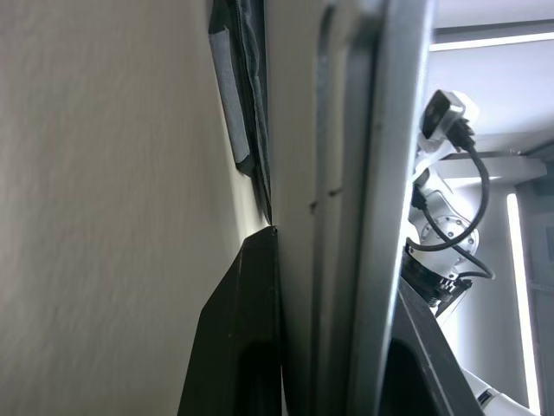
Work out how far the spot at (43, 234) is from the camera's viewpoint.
About 64 millimetres.
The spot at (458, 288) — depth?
About 363 millimetres.
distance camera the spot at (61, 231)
About 68 millimetres.
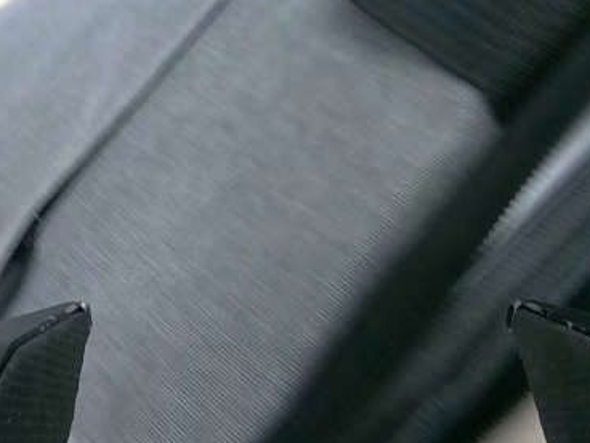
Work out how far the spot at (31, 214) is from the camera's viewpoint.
About 168 millimetres.
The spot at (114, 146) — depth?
About 170 millimetres.
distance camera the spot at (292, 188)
About 137 millimetres.
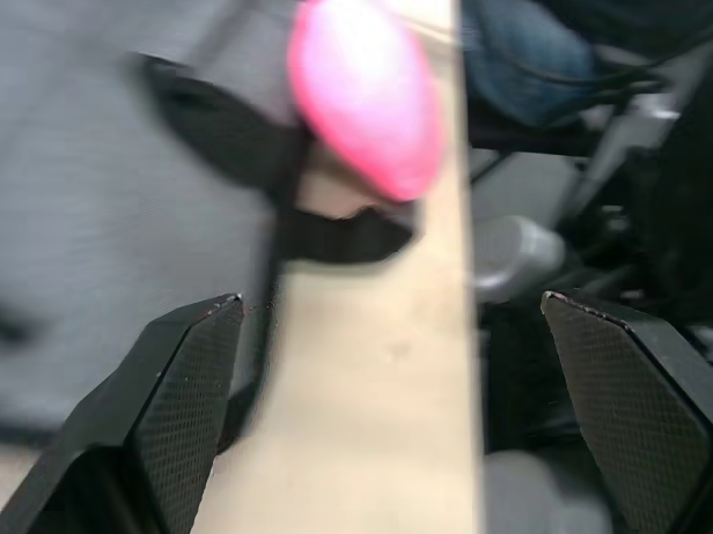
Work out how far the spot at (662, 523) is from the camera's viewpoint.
About 64 millimetres.
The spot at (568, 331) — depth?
About 91 millimetres.
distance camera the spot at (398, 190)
About 244 millimetres.
